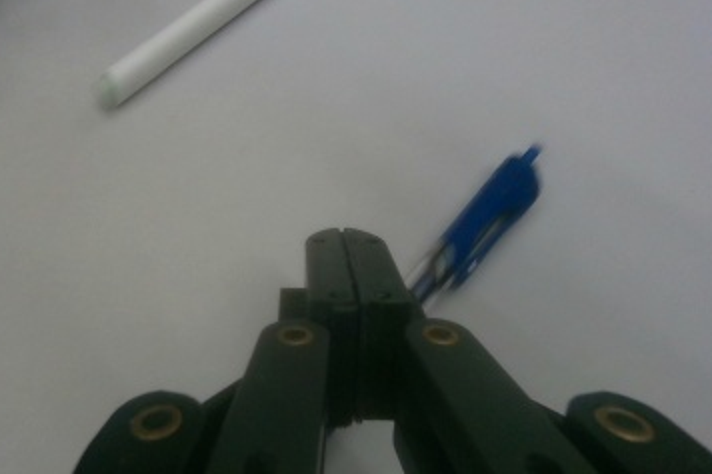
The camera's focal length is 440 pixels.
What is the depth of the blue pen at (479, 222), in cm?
14.7
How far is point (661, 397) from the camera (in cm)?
12.1
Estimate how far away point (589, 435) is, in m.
0.052
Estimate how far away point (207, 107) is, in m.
0.172
